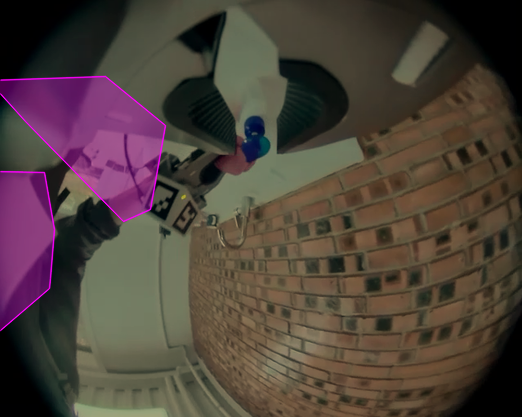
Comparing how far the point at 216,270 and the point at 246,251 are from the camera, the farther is the point at 216,270.
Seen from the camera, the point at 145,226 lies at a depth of 1.171 m.
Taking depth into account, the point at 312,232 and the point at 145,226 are 1.765 m apart.
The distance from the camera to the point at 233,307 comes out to 0.593 m.
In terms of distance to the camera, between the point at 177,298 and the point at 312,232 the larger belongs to the point at 177,298.
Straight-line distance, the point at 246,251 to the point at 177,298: 1.447 m.
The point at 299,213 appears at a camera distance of 0.447 m.
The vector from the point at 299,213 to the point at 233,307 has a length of 0.651 m.
